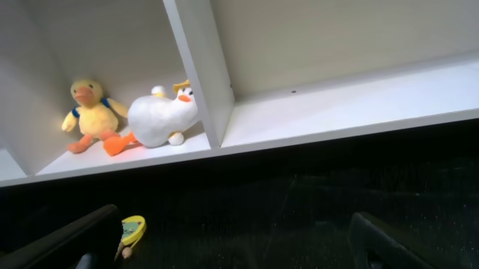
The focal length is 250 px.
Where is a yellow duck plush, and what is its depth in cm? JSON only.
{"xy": [93, 114], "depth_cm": 43.7}
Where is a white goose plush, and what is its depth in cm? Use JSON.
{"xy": [162, 116], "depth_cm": 34.0}
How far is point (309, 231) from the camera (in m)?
0.282
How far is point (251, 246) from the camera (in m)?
0.282
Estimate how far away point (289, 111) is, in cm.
37.5
